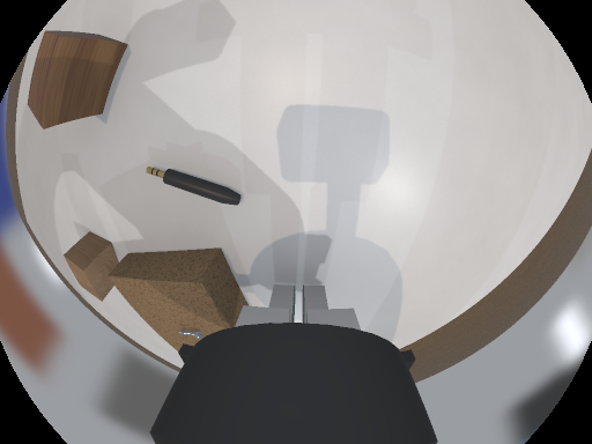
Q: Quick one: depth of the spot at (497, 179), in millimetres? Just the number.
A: 71
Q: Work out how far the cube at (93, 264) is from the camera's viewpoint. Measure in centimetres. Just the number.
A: 9.1
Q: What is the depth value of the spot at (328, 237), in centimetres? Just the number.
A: 9.7
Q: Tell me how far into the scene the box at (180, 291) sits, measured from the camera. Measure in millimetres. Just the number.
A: 84
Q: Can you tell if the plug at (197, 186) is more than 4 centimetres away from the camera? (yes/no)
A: Yes.
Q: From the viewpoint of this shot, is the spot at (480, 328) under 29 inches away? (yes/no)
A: No.
